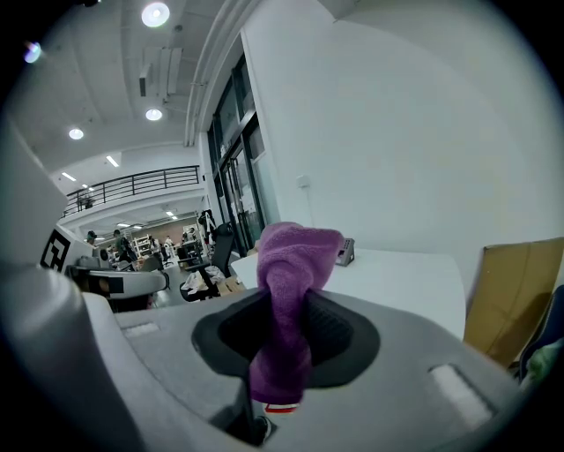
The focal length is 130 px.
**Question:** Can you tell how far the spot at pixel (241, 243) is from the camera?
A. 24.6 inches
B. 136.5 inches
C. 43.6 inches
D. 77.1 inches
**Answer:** B

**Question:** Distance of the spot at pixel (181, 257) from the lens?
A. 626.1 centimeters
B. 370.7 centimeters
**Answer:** B

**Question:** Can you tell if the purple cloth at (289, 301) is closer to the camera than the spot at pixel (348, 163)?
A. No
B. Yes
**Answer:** B

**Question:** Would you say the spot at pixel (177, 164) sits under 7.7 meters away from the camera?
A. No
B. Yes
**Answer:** B

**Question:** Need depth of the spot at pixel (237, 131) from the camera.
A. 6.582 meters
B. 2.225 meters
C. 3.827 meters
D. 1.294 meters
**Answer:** B

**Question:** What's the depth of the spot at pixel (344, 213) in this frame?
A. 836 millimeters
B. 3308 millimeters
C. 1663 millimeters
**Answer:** A

